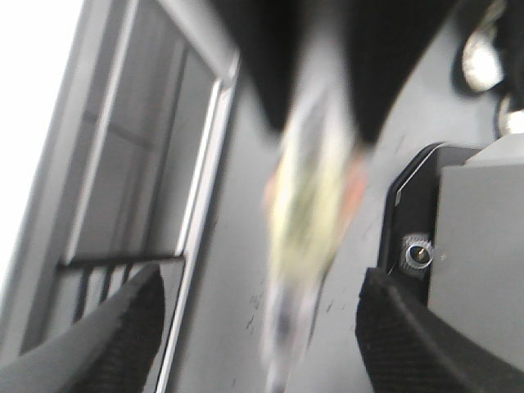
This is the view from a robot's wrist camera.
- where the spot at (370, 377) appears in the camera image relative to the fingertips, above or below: below
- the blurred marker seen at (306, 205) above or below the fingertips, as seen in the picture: above
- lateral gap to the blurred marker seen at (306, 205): 1.0 centimeters right
